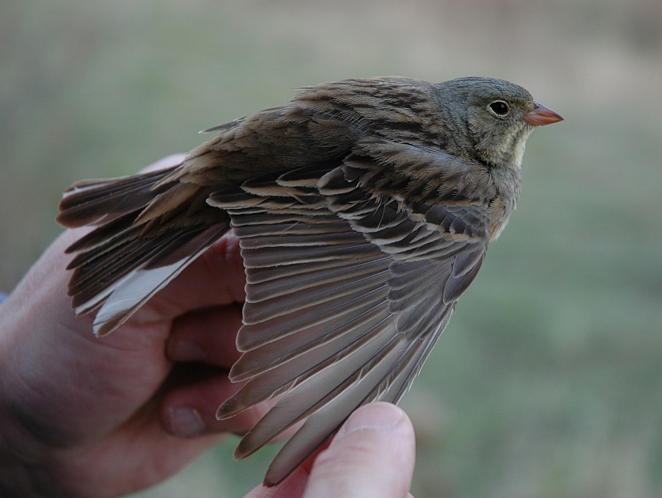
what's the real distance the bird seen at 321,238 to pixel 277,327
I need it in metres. As the crow flies, the bird seen at 321,238 to pixel 277,327 is 0.033 m.
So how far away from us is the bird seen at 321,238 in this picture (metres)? The distance from the camera to the bird seen at 321,238 is 0.277 m.
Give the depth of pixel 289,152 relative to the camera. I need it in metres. Pixel 289,152 lies at roughly 0.286 m from the camera.
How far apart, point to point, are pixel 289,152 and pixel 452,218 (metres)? The vector from pixel 289,152 to pixel 452,218 has a length of 0.053 m.
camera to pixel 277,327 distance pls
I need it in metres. From the viewpoint of this photo, pixel 277,327 is 0.256 m away.
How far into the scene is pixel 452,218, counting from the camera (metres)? The depth of pixel 452,218 is 0.291 m.
